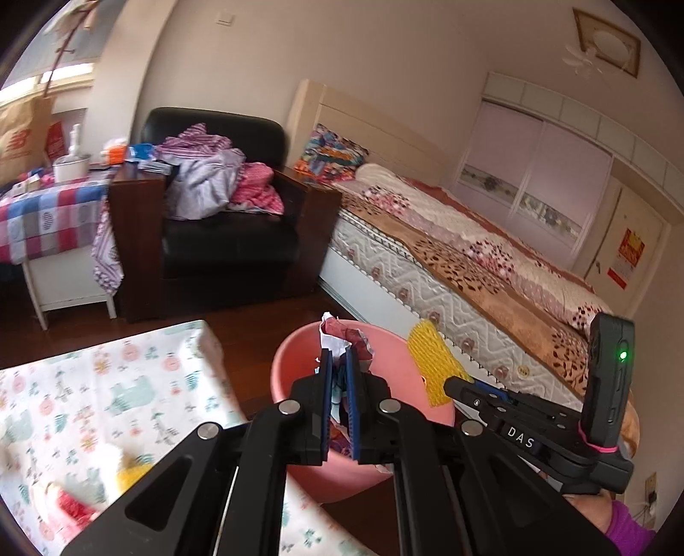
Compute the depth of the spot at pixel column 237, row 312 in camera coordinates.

41.9 in

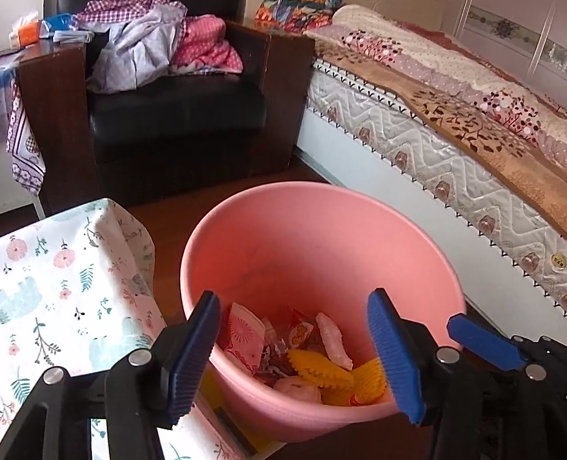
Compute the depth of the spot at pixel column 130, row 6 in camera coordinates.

34.0 in

